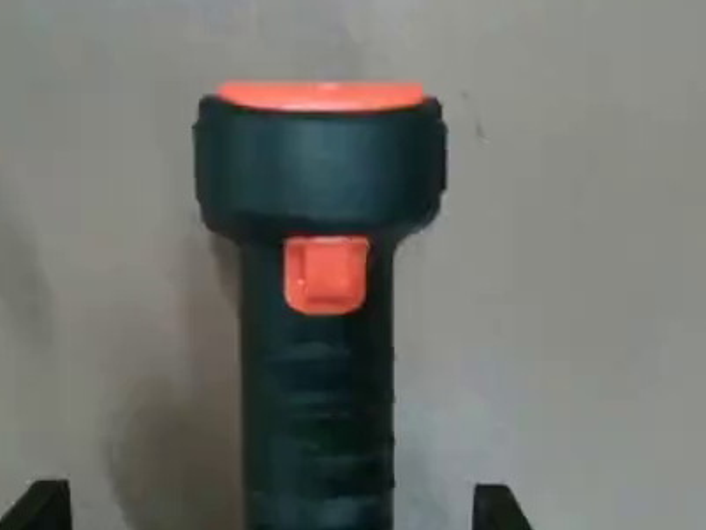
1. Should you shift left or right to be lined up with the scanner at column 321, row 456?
right
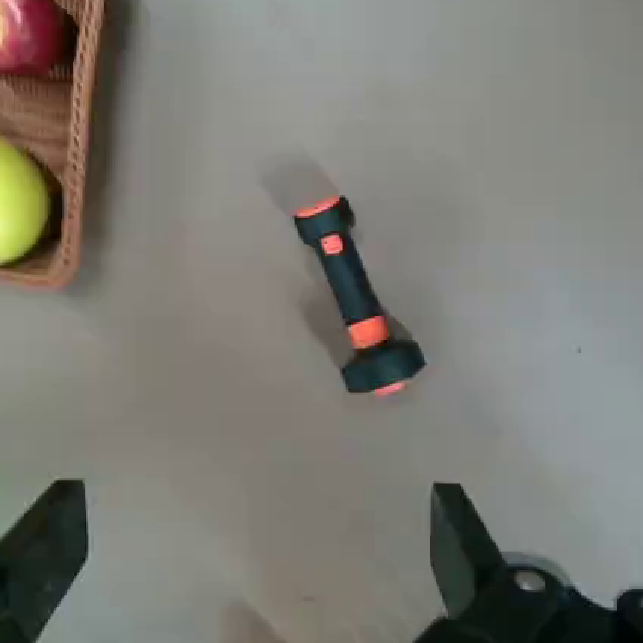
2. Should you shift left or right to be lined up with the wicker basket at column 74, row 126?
left
